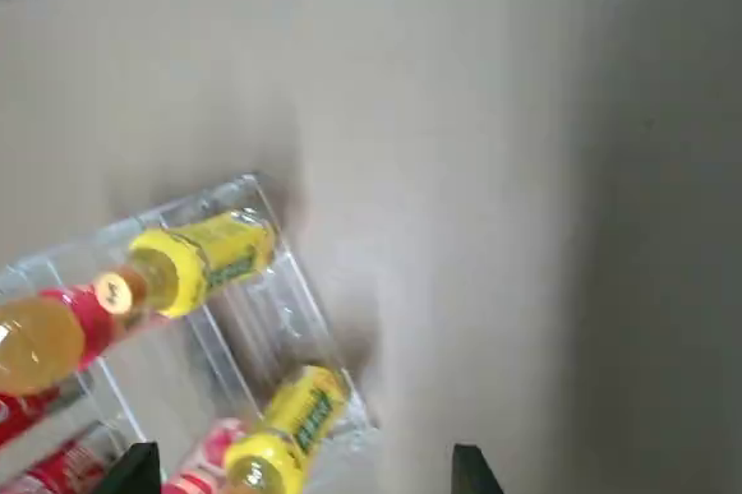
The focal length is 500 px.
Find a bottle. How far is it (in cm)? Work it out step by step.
Position in the image: (175, 266)
Opposite edges: (177, 228), (195, 307)
Size in the image = sqrt((195 - 177)^2 + (307 - 228)^2) = 81 px
Real size ≈ 6.4 cm
Depth = focal length * real size / size in the image = 500 * 6.4 / 81 = 39.5 cm
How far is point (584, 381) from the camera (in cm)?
47.8
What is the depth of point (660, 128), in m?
0.409
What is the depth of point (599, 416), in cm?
48.3
